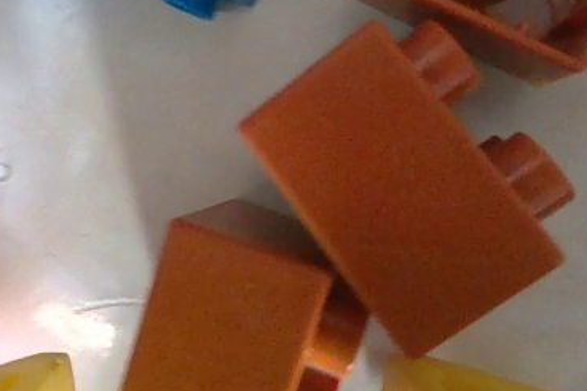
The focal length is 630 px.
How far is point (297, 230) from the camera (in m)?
0.09
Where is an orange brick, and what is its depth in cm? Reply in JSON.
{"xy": [421, 214], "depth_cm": 6.5}
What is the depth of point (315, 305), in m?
0.07
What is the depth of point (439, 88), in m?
0.07
